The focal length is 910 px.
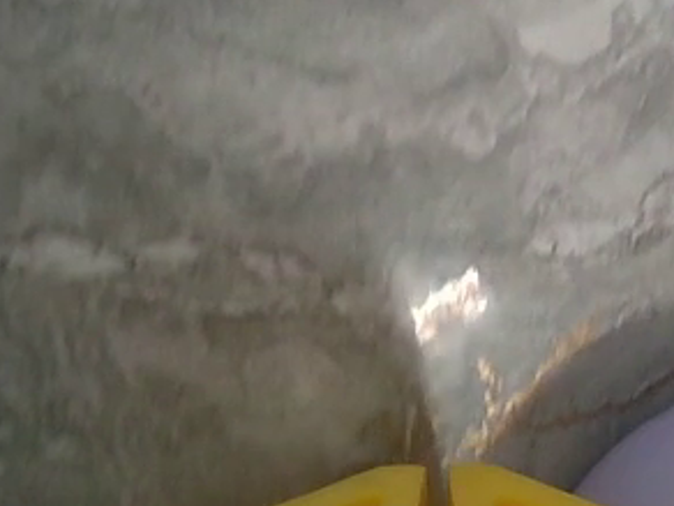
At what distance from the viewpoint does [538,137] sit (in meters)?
0.088

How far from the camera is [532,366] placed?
0.096m

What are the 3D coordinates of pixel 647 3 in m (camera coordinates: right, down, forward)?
(0.031, -0.025, 0.088)

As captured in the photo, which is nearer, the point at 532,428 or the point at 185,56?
the point at 185,56

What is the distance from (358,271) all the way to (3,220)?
0.102 ft

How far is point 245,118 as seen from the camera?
0.078 metres

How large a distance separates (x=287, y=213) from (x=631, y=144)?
0.123 feet

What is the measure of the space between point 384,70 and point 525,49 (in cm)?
1.5

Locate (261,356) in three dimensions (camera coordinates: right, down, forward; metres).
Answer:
(-0.007, 0.009, 0.085)

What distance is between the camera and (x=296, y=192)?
0.267 ft

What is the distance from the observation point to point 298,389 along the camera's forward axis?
0.287ft

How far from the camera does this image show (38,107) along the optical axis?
72 mm

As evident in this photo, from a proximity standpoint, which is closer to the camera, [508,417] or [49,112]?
[49,112]

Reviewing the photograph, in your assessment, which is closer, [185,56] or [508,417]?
[185,56]

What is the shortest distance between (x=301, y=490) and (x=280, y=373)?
0.013 metres

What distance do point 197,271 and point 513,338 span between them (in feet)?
0.112

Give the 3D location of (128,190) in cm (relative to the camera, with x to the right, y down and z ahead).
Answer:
(-1.7, -0.5, 7.6)

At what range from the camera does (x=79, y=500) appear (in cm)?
8.3

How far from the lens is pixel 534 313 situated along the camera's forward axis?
94 mm

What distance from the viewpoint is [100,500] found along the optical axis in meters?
0.084
